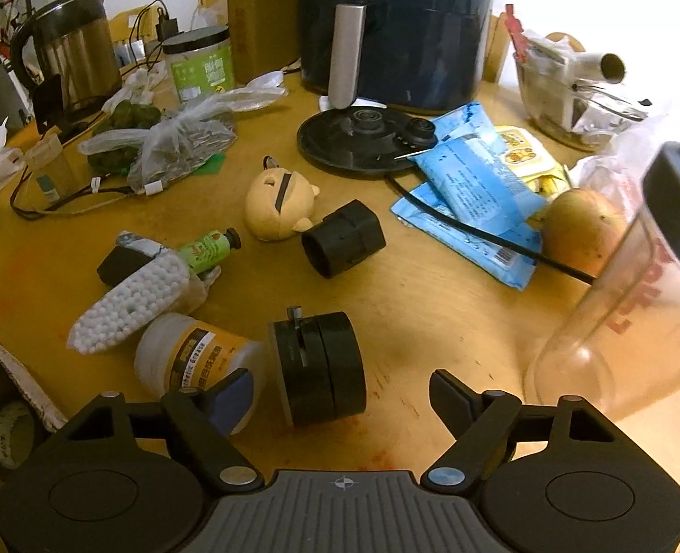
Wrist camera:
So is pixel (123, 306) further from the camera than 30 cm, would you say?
Nope
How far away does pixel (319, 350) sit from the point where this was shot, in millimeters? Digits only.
143
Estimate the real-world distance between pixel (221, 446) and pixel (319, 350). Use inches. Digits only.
3.2
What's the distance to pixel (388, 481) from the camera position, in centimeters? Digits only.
5.3
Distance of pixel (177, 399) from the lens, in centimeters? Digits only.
8.1
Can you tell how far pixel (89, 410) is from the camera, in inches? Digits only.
2.6
